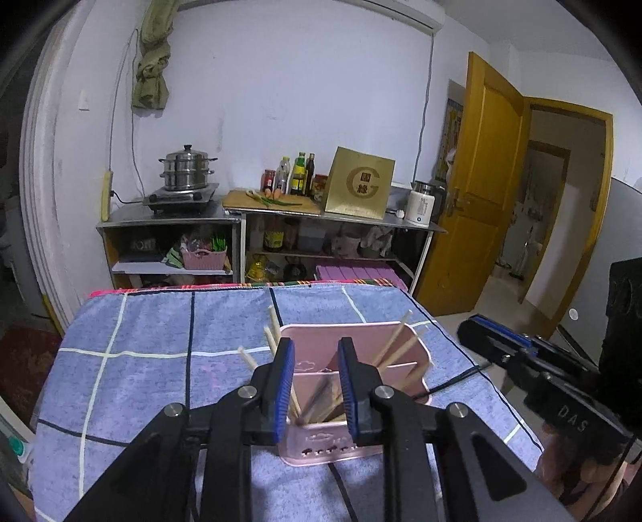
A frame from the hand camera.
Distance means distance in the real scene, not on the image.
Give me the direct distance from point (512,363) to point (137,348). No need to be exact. 46 centimetres
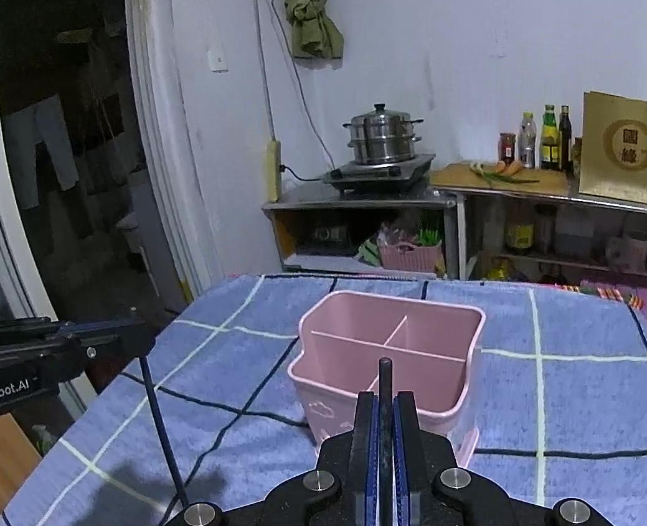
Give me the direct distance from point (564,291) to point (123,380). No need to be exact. 70 centimetres
